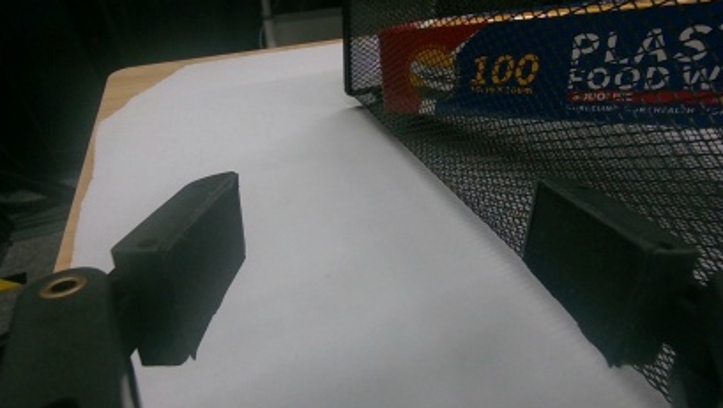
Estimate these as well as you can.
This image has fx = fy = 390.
What is the depth value of the spot at pixel (x=624, y=396) in centimeters? 13.9 cm.
What is the depth value of the spot at pixel (x=343, y=389) in centimeters? 14.1 cm.
What is the depth value of the spot at pixel (x=232, y=37) in centimeters? 125.0 cm.
What is the depth value of the spot at pixel (x=50, y=255) in centimeters? 104.3 cm.
What is the depth value of the spot at pixel (x=198, y=283) in centimeters? 8.1 cm.
What is the depth value of the spot at pixel (x=161, y=188) in centimeters? 23.8 cm.
